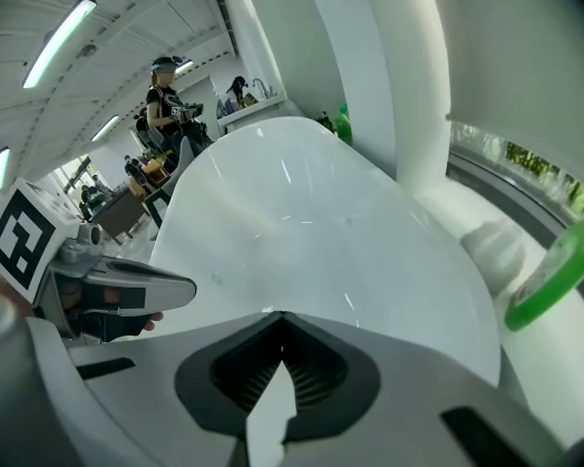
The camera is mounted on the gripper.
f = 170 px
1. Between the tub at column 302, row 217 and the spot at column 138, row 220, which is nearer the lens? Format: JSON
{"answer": "tub at column 302, row 217"}
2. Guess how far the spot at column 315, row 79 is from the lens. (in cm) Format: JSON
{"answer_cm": 77.7}
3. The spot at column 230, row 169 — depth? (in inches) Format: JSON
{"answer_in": 33.5}
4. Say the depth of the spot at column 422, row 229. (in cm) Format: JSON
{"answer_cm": 22.7}
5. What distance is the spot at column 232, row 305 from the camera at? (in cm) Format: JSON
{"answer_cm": 56.3}
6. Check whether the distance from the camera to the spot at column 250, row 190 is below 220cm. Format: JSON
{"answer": true}
